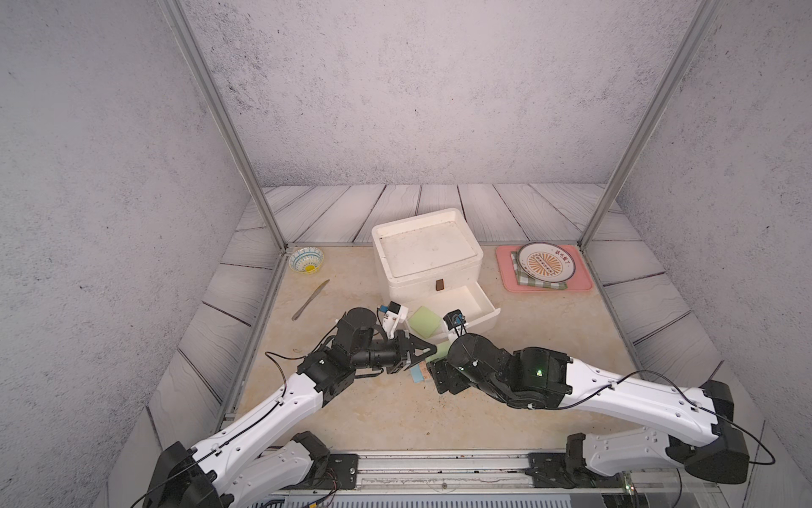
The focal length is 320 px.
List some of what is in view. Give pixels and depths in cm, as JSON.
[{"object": "orange patterned plate", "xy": [548, 262], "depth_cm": 116.0}, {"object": "pink tray", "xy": [581, 280], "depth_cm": 111.2}, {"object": "yellow blue patterned bowl", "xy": [305, 260], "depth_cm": 117.0}, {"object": "green checkered cloth", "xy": [522, 279], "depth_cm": 110.4}]
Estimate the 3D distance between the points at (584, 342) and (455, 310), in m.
0.578
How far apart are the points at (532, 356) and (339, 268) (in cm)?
84.0
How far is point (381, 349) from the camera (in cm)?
63.7
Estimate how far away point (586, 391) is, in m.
0.443
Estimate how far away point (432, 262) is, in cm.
86.1
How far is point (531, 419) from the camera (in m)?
0.825
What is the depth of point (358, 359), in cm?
61.5
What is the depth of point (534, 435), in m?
0.808
